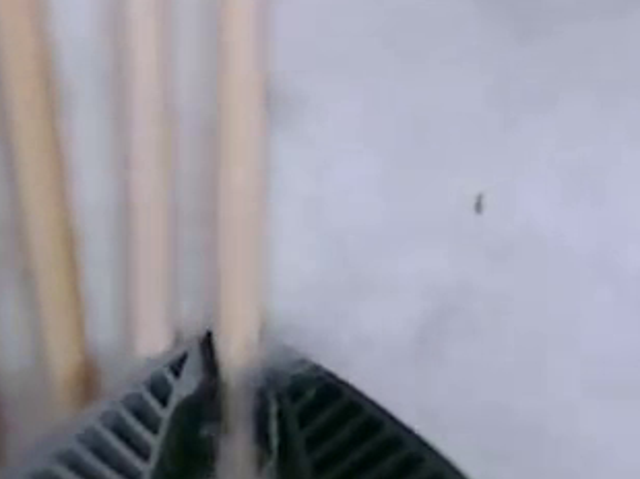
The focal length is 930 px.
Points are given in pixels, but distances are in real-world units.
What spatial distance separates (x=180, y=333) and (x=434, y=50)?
0.053 metres

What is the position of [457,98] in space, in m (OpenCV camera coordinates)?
(0.017, -0.017, 0.115)

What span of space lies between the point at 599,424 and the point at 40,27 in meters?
0.093

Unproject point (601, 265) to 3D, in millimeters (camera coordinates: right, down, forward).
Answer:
(37, 3, 124)

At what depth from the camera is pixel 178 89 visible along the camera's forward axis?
0.383ft

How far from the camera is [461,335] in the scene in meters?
0.129

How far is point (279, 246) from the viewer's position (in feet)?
0.407

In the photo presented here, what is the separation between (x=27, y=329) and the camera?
0.436 ft

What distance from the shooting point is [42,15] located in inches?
4.47

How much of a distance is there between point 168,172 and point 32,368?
0.038 meters

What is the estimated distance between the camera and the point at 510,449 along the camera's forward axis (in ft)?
0.445

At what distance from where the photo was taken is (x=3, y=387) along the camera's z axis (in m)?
0.136

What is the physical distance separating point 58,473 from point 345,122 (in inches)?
2.10

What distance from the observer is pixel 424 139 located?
118 mm

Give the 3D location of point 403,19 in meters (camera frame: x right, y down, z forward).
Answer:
(0.010, -0.026, 0.112)

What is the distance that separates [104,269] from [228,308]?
0.018 m

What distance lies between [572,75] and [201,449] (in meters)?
0.065

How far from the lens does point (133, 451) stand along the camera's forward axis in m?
0.107
